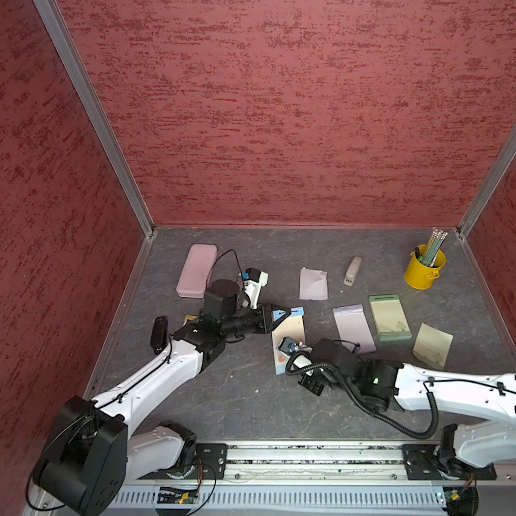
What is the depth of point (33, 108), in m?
0.71
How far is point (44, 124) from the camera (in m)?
0.74
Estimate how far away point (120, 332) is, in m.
0.99
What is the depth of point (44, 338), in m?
0.75
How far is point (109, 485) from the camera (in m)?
0.42
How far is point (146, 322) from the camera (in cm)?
98.7
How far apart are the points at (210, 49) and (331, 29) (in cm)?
28.9
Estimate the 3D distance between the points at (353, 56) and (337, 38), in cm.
5.8
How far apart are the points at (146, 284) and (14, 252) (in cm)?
42.7
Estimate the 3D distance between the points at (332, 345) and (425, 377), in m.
0.16
